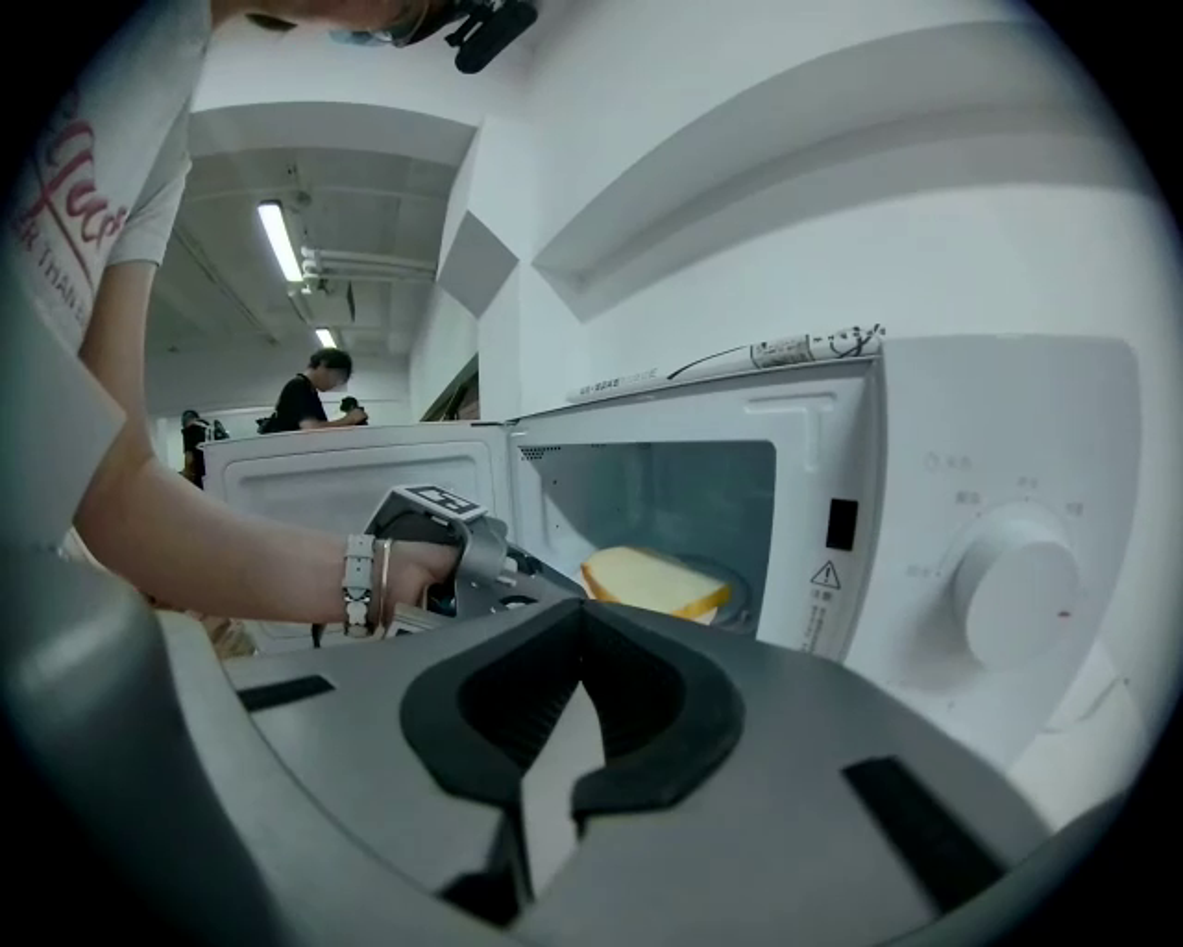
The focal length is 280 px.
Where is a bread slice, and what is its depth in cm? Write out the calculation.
Pixel: (651, 579)
Edge pixels: (580, 566), (729, 599)
Size in pixels = sqrt((729 - 580)**2 + (599 - 566)**2) = 153 px
True size ~ 16.0 cm
Depth = focal length * true size / size in pixels = 280 * 16.0 / 153 = 29.3 cm
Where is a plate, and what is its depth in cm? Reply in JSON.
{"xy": [736, 598], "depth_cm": 27.3}
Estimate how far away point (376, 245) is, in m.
1.851
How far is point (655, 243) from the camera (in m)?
0.507
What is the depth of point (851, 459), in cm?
9.1
